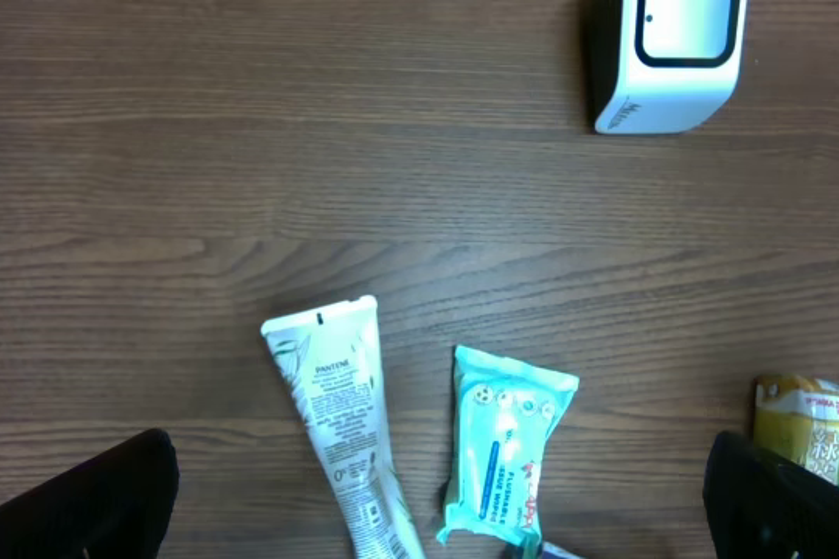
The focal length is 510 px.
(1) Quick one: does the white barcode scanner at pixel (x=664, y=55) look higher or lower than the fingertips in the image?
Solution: In the image, the white barcode scanner at pixel (x=664, y=55) appears higher than the fingertips.
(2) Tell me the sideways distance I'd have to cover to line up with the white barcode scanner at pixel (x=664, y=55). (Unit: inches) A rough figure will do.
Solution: About 6 in to the right.
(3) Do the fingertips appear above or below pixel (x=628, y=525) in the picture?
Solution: The fingertips appear above pixel (x=628, y=525) in the picture.
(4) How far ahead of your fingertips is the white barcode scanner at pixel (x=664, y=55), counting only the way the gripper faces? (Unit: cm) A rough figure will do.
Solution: Close to 30 cm.
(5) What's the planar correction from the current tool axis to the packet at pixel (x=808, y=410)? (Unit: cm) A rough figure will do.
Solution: Move the gripper 25 cm to the right and 15 cm down.
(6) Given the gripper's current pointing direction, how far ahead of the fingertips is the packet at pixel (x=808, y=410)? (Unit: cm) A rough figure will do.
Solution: About 19 cm along the axis.
